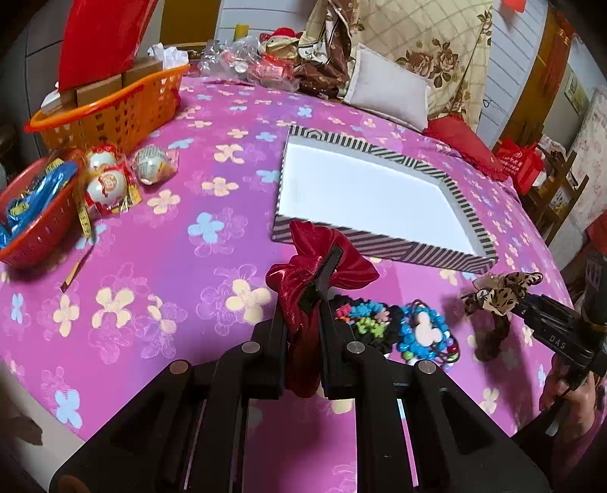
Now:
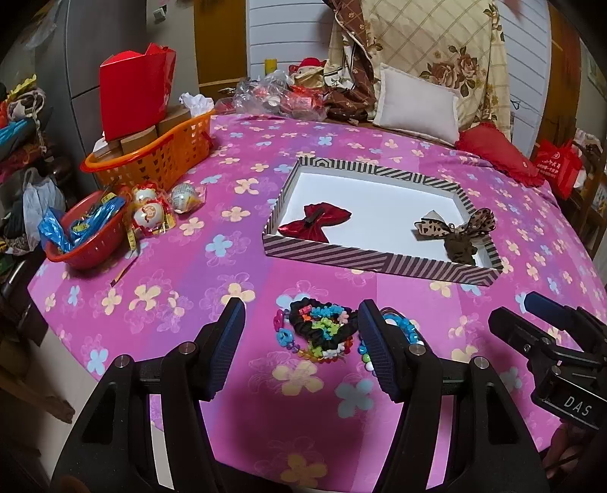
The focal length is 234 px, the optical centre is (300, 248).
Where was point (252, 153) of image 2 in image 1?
[226, 117]
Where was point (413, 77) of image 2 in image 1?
[389, 61]
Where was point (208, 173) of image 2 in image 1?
[175, 136]
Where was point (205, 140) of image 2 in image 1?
[174, 98]
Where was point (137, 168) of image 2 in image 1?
[94, 125]
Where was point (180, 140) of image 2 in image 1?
[147, 94]
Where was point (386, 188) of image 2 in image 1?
[377, 169]
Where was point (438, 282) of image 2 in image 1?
[446, 271]
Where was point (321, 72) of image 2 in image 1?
[296, 43]
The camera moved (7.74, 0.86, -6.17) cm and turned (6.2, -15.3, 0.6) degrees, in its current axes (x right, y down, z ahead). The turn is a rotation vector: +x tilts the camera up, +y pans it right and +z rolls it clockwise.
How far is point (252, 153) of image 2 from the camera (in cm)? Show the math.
In image 1: (226, 117)
Lens distortion: too large to triangulate
Depth by eye ≈ 52.4 cm
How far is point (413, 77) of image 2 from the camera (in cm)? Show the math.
In image 1: (389, 61)
Lens distortion: too large to triangulate
Depth by eye ≈ 79.4 cm
